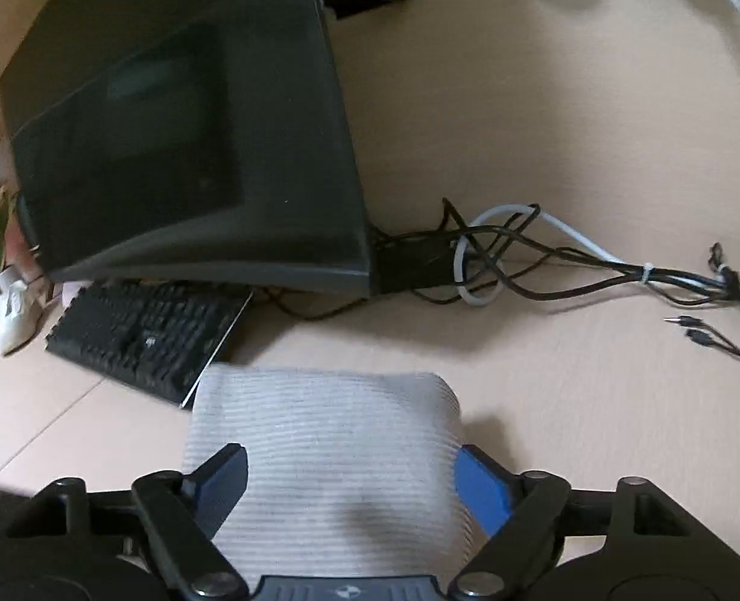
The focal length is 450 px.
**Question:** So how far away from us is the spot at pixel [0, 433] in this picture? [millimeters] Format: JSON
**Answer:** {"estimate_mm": 411}

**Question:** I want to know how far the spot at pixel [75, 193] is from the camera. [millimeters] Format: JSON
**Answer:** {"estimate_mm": 475}

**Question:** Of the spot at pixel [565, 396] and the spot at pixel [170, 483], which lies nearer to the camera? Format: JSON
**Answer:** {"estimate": "spot at pixel [170, 483]"}

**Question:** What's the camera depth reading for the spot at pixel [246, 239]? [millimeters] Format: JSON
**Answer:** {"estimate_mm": 333}

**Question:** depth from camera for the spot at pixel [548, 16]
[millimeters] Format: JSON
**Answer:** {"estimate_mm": 302}

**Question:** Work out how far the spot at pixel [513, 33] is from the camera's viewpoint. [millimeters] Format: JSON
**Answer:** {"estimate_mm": 326}

